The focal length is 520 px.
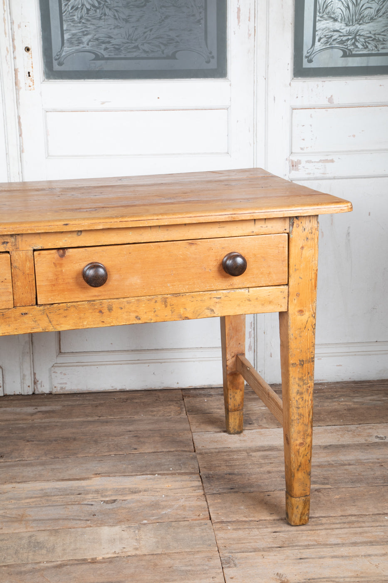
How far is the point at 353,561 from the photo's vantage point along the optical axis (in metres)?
1.33

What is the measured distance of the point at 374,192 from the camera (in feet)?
7.55

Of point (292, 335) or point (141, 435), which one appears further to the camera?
point (141, 435)

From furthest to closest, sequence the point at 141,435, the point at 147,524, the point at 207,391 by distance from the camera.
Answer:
the point at 207,391 > the point at 141,435 > the point at 147,524

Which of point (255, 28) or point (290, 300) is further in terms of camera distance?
point (255, 28)

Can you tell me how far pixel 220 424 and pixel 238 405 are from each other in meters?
0.15

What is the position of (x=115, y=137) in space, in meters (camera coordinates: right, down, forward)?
(-0.33, -0.65, 2.20)

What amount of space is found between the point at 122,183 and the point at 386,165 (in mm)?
1230

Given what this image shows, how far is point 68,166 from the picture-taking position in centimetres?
221

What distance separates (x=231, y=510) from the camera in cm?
153

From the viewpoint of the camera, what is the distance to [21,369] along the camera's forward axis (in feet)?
7.66

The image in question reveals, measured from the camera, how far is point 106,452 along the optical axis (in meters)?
1.86

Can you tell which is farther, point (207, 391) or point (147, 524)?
point (207, 391)

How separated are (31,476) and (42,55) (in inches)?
63.1

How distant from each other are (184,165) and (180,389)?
100cm

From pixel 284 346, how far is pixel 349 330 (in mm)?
1145

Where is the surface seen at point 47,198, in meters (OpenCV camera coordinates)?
(-0.41, -0.26, 1.46)

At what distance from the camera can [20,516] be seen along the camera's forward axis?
1527 mm

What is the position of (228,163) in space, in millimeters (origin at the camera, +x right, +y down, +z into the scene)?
(146, -550, 2244)

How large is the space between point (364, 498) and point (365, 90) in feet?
5.31

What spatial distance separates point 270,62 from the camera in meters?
2.17

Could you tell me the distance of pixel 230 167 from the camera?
2250 mm

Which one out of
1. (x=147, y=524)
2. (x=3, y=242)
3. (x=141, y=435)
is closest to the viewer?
(x=3, y=242)
